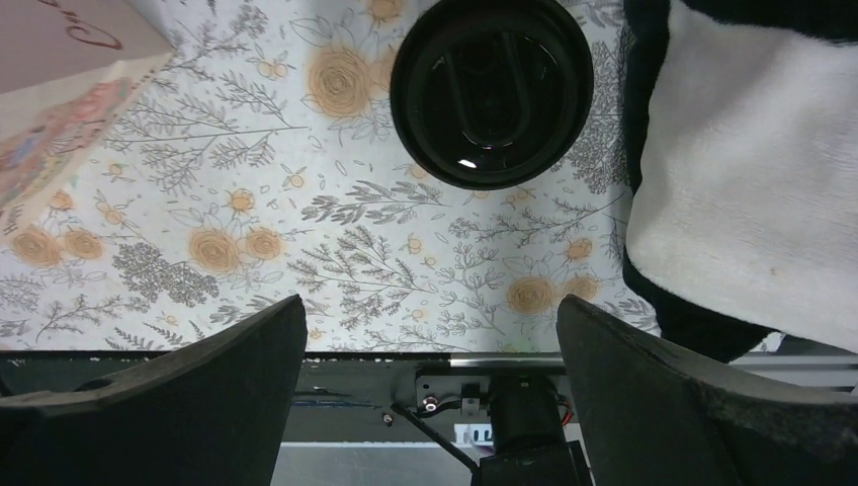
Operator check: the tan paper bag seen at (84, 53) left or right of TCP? left
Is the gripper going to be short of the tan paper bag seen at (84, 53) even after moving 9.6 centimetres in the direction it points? Yes
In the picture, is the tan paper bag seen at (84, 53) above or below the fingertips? Above
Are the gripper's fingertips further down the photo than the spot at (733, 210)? Yes
